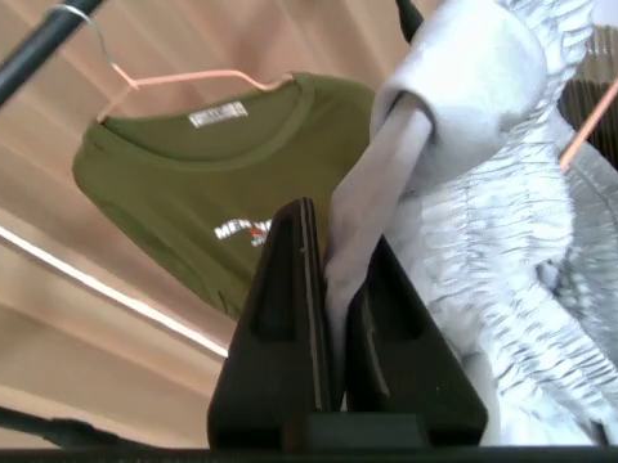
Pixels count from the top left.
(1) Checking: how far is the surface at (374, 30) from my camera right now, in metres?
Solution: Around 0.810 metres
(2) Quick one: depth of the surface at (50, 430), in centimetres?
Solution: Around 45.8 centimetres
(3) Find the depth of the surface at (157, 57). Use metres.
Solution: Around 0.576 metres
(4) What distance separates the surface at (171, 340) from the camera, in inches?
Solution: Around 30.9 inches
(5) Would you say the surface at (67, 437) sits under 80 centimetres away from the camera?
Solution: Yes
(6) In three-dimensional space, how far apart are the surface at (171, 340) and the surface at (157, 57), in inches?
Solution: Around 19.6 inches
